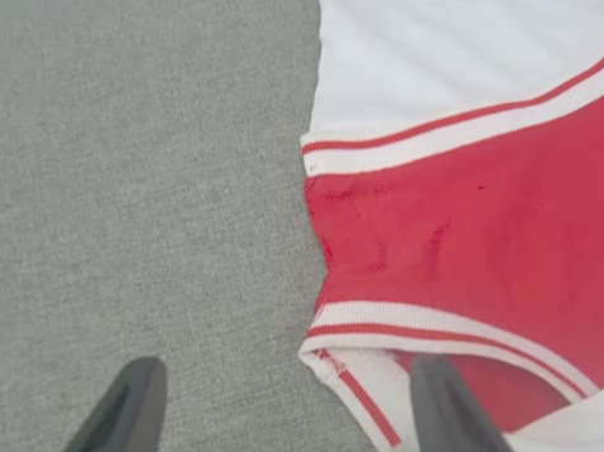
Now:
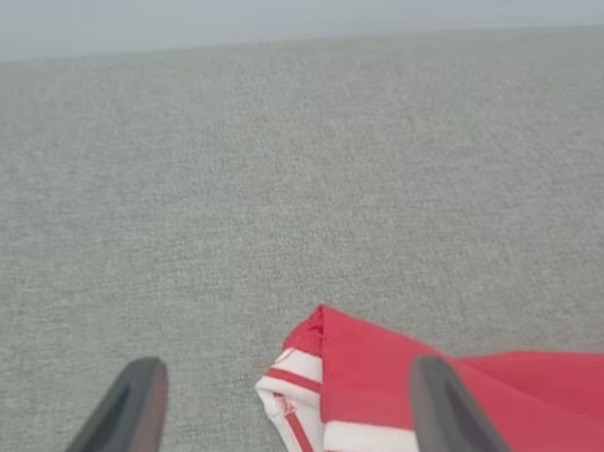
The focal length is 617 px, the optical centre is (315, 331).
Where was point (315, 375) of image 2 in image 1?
[364, 319]
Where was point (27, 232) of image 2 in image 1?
[9, 203]
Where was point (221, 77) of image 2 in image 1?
out of view
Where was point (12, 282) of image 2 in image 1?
[6, 263]
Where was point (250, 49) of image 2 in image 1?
out of view
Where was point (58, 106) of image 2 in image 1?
[7, 47]
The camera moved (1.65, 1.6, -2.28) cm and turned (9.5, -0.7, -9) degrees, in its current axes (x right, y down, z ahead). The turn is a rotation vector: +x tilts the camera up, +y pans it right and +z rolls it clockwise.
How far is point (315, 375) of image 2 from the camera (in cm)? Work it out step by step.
Match in image 1: (364, 319)
Lens distortion: small
Corrected for the turn = (364, 319) rotated by (-9.5, 0.7, 9) degrees = (365, 430)
Shift in y = 430 − 375 = 55 px
Pixels from centre = 430 − 331 = 99 px
Depth = (focal length × move down − pixels from centre × move ahead) ÷ shift = (617 × 1.6 − 99 × (-2.28)) ÷ 55 = (987.2 − (-225.72)) ÷ 55 = 1212.92 ÷ 55 = 22.1 cm
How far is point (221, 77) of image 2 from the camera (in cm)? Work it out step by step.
Match in image 1: out of view, so can't triangulate
Estimated depth ≈ 37.1 cm
